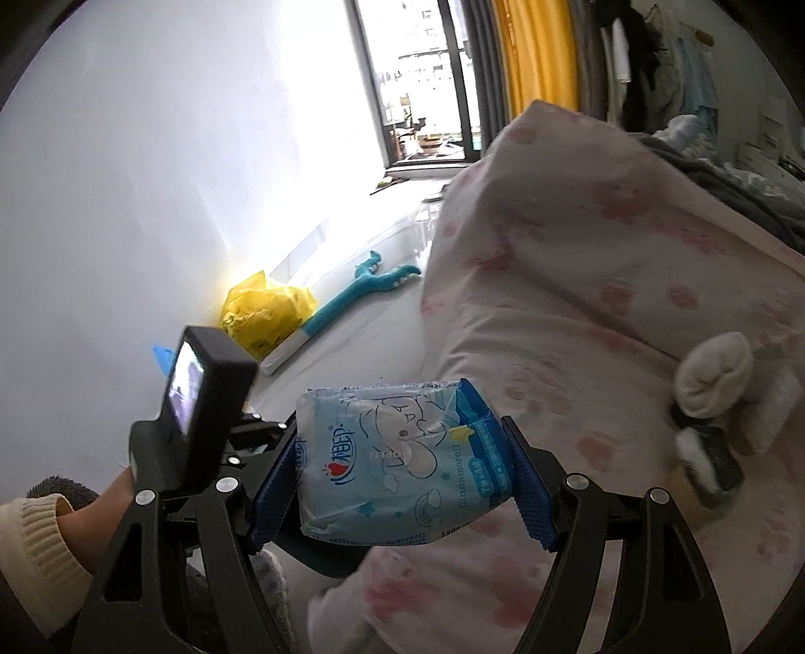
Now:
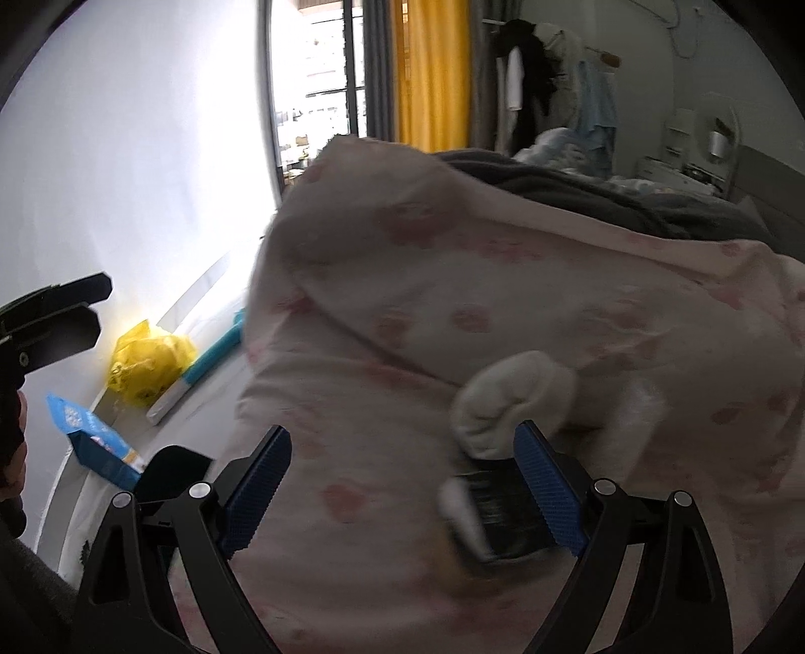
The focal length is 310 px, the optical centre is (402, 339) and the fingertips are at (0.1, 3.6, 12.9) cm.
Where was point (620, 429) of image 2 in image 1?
[774, 403]
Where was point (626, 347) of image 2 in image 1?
[780, 339]
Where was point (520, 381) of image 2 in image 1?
[732, 354]
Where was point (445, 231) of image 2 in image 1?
[644, 212]
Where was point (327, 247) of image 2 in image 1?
[542, 209]
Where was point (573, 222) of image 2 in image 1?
[746, 226]
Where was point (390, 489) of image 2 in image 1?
[631, 440]
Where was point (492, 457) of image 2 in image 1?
[701, 415]
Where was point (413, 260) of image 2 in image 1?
[625, 235]
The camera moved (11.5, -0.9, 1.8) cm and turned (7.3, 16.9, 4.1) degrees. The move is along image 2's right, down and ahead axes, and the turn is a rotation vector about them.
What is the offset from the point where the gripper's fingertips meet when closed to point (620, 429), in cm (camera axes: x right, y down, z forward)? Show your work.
Match in image 1: (774, 403)
Lens distortion: too large to triangulate
Depth by eye ≈ 14.3 cm
Right of the camera ≈ 12.9 cm
Down from the camera ≈ 5.3 cm
From the fingertips = (right, down, depth) - fingertips = (12.9, 5.3, 14.3) - (0.1, 3.6, 12.9) = (12.8, 1.7, 1.4) cm
Would closing now pinch that exact spot? no
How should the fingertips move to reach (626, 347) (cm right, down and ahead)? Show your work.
Match in image 1: (780, 339)
Lens distortion: too large to triangulate
Depth by eye ≈ 15.8 cm
Right of the camera ≈ 14.1 cm
Down from the camera ≈ 0.5 cm
From the fingertips = (right, down, depth) - fingertips = (14.1, 0.5, 15.8) - (0.1, 3.6, 12.9) = (14.0, -3.1, 2.9) cm
Would closing now pinch that exact spot? no
